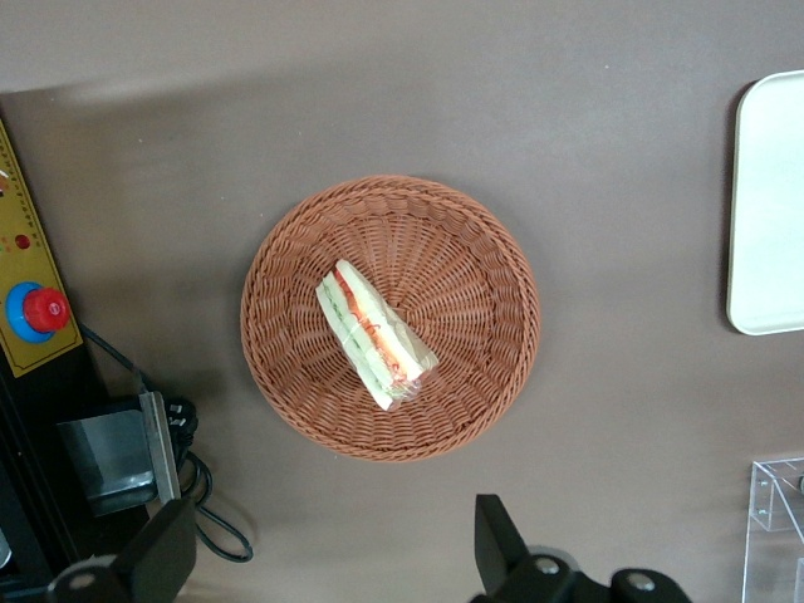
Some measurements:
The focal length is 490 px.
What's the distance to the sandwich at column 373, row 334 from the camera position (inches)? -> 17.4 inches
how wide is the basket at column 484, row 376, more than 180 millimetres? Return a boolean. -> True
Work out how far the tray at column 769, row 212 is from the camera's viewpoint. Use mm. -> 503 millimetres
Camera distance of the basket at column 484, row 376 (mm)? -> 521 millimetres
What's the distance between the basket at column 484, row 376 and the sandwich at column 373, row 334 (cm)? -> 14.7 centimetres
